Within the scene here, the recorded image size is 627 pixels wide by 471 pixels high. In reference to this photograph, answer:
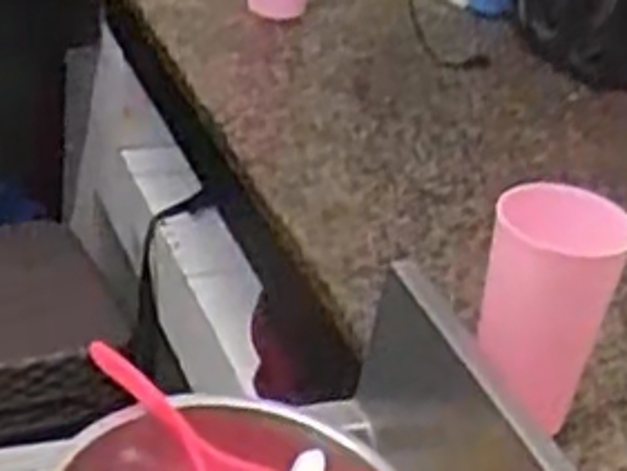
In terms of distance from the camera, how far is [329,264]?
1020 mm

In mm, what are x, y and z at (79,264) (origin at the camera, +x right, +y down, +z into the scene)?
(-288, 36, 1652)

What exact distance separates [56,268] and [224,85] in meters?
0.491

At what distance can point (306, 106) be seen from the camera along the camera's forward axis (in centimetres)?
123.7

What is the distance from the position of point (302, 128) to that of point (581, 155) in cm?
25.9

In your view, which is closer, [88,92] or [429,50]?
[429,50]

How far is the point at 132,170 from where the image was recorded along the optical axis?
1.610 m

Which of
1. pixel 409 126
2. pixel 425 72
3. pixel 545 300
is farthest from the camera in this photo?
pixel 425 72

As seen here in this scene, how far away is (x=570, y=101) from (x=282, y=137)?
1.038 feet

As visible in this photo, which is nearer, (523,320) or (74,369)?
(523,320)

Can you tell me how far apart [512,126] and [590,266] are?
0.475 meters

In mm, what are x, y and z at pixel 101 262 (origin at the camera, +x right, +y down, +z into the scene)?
(-262, 33, 1664)

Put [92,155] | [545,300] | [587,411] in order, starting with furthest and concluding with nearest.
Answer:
[92,155]
[587,411]
[545,300]

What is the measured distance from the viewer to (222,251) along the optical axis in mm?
1359

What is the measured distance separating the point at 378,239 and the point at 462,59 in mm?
438

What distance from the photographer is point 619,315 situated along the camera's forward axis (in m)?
0.992

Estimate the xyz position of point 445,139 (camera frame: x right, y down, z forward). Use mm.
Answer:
(118, -86, 1221)

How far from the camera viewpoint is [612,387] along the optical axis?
3.009 feet

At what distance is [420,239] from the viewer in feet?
3.469

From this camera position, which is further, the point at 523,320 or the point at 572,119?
the point at 572,119

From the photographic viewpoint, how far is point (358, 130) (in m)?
1.210

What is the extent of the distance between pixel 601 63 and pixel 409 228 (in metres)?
0.402

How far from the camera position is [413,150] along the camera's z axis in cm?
119.0
